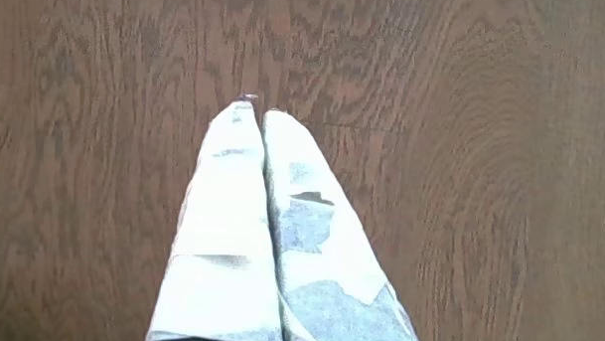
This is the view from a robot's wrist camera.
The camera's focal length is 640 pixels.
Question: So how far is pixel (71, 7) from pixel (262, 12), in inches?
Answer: I get 8 inches.

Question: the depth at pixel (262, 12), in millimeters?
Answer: Its depth is about 686 millimeters.

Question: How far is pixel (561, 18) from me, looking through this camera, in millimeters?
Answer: That's 735 millimeters.

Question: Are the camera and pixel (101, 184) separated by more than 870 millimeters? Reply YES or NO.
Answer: NO

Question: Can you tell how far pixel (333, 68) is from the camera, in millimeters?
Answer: About 693 millimeters from the camera.

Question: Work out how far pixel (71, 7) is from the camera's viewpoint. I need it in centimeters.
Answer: The depth is 66 centimeters.

